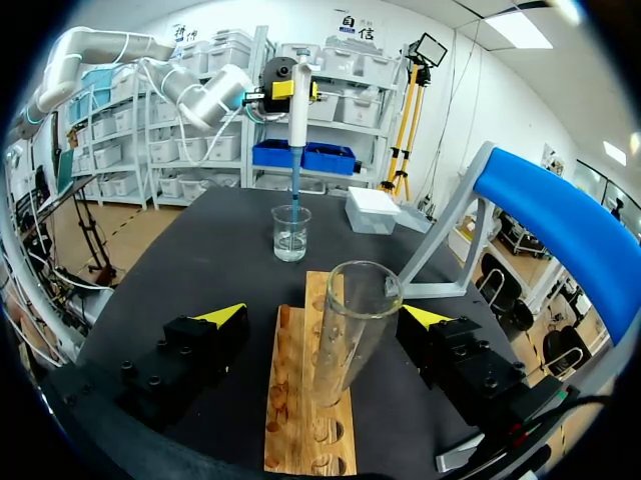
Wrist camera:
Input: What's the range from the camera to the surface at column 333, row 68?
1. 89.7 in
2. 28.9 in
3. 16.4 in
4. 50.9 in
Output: 4
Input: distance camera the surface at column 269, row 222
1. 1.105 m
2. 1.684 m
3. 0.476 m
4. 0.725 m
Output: 3
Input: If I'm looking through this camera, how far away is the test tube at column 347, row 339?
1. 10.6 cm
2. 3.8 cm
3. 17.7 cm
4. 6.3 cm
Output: 4
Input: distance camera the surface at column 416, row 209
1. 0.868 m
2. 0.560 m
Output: 2
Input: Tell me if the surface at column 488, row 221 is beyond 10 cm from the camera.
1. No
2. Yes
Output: 2
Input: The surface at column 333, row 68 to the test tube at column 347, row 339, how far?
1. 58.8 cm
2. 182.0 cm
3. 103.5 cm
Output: 2
